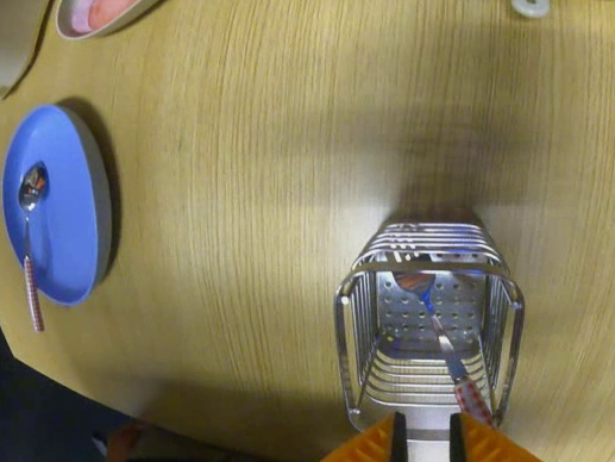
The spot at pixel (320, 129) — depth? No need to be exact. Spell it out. twenty-three centimetres
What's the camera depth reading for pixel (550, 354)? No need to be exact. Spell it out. twenty-two centimetres
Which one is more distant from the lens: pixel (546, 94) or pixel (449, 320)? pixel (449, 320)
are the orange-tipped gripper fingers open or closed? The gripper is open, with a gap between its fingers.
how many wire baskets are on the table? There is one wire basket on the table.
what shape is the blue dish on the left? The blue dish is oval.
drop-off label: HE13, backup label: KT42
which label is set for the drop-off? HE13
